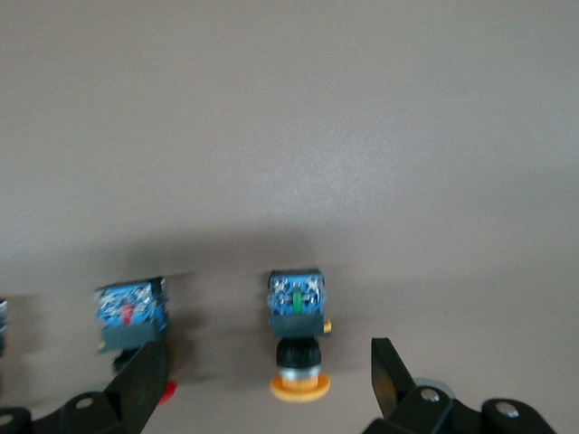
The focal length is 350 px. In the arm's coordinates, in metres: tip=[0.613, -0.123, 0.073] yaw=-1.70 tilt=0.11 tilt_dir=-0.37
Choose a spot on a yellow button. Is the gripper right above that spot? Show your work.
Yellow button: at (298, 339)
Spot straight below the gripper: (271, 310)
Gap right in the image ~ 0.018 m
Gap up in the image ~ -0.020 m
Image right, in the arm's axes = (cos(yaw), sin(yaw)) = (cos(-1.70), sin(-1.70)) = (-0.129, -0.992)
Image up, in the arm's axes = (-sin(yaw), cos(yaw)) = (0.992, -0.129)
Move = gap right * image right + gap up * image up = 0.018 * (-0.129, -0.992) + (-0.020) * (0.992, -0.129) = (-0.022, -0.015) m
New position = tip + move = (0.613, -0.123) + (-0.022, -0.015) = (0.591, -0.138) m
Length of the move = sqrt((-0.022)**2 + (-0.015)**2) = 0.027 m
Lined up (within 0.02 m)? 0.027 >= 0.02, so no
